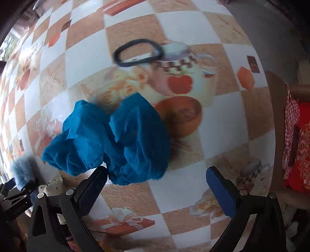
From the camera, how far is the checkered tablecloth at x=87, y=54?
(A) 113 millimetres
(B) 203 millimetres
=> A
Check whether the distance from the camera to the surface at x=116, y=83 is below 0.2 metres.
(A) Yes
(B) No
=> A
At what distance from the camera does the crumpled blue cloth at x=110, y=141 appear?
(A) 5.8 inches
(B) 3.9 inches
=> B
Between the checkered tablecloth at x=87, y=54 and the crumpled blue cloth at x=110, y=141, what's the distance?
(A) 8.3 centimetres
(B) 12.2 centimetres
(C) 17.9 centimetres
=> B
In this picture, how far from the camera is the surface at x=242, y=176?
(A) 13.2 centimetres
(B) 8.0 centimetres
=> A
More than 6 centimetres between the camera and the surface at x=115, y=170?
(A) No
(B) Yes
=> B
